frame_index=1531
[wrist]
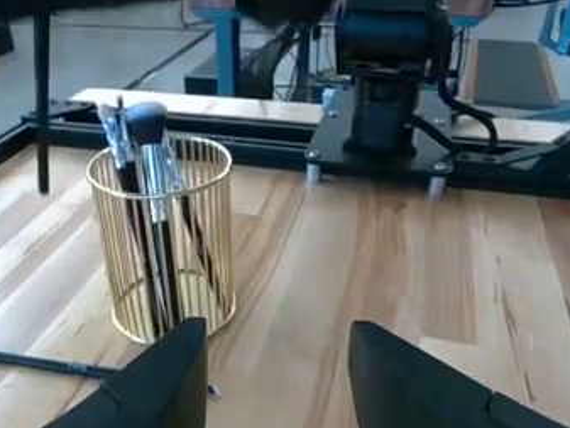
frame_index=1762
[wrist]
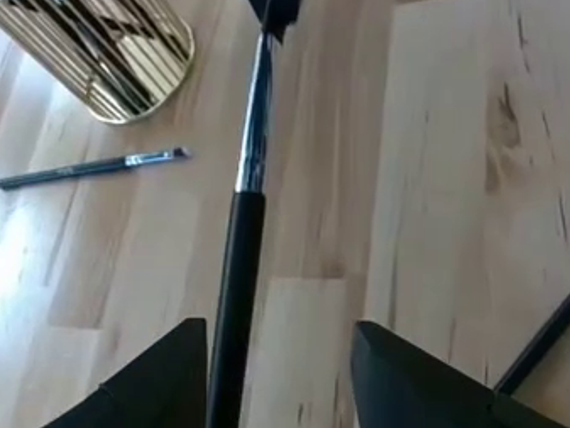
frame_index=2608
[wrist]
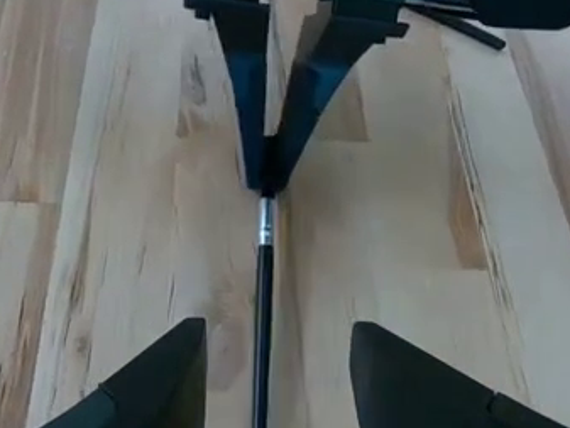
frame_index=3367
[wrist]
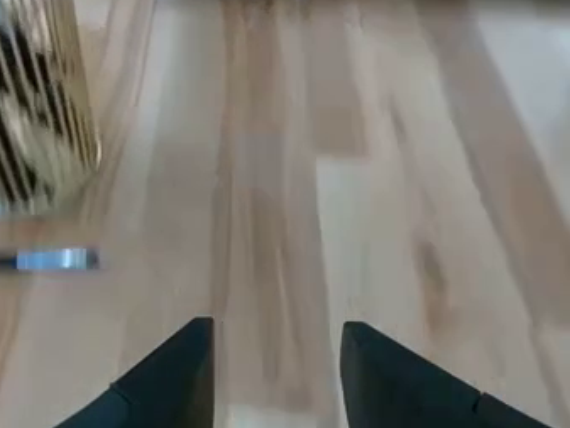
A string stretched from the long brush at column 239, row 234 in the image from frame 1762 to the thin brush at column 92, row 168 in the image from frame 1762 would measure 22.0 cm.
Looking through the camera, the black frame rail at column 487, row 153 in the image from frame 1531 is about 50.8 cm away.
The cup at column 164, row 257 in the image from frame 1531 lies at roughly 30.2 cm from the camera.
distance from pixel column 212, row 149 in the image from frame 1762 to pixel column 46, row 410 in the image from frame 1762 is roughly 15.8 cm
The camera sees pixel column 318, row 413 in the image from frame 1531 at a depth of 28.0 cm.
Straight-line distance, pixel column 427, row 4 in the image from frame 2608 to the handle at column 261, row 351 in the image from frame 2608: 13.6 cm.
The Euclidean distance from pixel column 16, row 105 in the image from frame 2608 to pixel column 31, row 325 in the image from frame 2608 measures 10.5 cm.
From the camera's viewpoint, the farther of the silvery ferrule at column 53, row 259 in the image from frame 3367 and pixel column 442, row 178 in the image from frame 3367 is pixel column 442, row 178 in the image from frame 3367.
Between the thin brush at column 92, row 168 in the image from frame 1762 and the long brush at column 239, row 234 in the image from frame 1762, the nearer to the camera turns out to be the long brush.
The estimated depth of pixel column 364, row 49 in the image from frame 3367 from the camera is 38.4 cm.
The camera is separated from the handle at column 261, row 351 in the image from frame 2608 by 19.7 cm.
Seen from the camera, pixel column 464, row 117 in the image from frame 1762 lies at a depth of 24.7 cm.
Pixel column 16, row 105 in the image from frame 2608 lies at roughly 23.8 cm from the camera.
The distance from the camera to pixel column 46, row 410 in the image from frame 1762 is 25.9 cm.
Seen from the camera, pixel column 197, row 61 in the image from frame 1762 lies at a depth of 32.5 cm.
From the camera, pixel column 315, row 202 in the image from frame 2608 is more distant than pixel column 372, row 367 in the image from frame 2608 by 14.7 cm.
